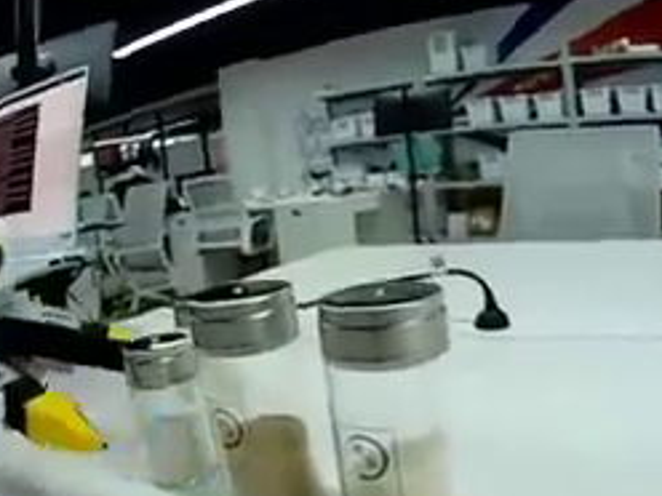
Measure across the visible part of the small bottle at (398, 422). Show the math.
Actual size ~ 4.6 cm
Edge pixels: (334, 424), (443, 421)
Apparent size = sqrt((443 - 334)**2 + (424 - 421)**2) = 109 px
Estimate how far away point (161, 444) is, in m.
0.309
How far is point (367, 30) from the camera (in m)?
5.383
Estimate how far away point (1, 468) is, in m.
0.336
